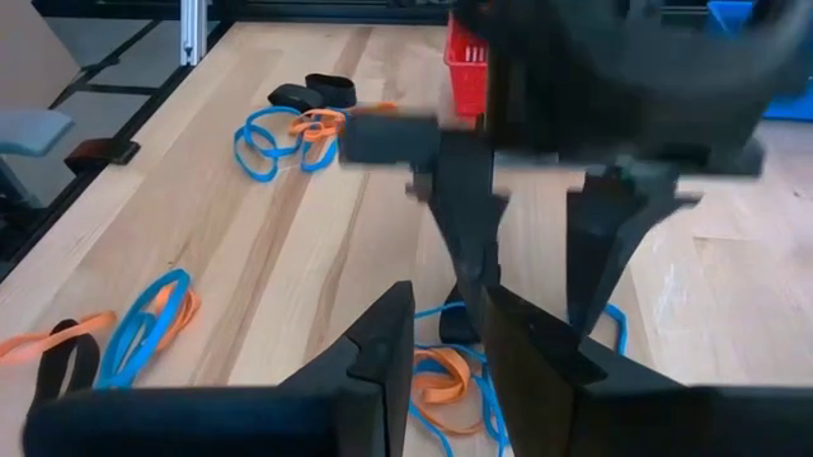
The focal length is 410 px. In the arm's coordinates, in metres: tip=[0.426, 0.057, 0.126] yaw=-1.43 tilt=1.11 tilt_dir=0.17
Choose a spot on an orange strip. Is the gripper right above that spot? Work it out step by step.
Orange strip: at (441, 389)
Where the gripper would land: (446, 443)
Error right in the image ≈ -0.001 m
Error up in the image ≈ 0.025 m
Image right, in the arm's axes = (cos(yaw), sin(yaw)) = (cos(-1.43), sin(-1.43)) = (0.140, -0.990)
Image up, in the arm's axes = (-sin(yaw), cos(yaw)) = (0.990, 0.140)
Move = error right * image right + error up * image up = -0.001 * (0.140, -0.990) + 0.025 * (0.990, 0.140) = (0.025, 0.004) m
New position = tip + move = (0.426, 0.057) + (0.025, 0.004) = (0.451, 0.061) m
Length of the move = sqrt(0.025^2 + 0.004^2) = 0.025 m
Lined up (within 0.02 m)? 0.025 >= 0.02, so no
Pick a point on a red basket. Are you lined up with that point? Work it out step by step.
Red basket: at (466, 48)
Where the gripper would land: (446, 443)
Error right in the image ≈ 0.041 m
Error up in the image ≈ 0.366 m
Image right, in the arm's axes = (cos(yaw), sin(yaw)) = (cos(-1.43), sin(-1.43)) = (0.140, -0.990)
Image up, in the arm's axes = (-sin(yaw), cos(yaw)) = (0.990, 0.140)
Move = error right * image right + error up * image up = 0.041 * (0.140, -0.990) + 0.366 * (0.990, 0.140) = (0.368, 0.011) m
New position = tip + move = (0.426, 0.057) + (0.368, 0.011) = (0.794, 0.068) m
Length of the move = sqrt(0.368^2 + 0.011^2) = 0.368 m
Lined up (within 0.02 m)? 0.368 >= 0.02, so no
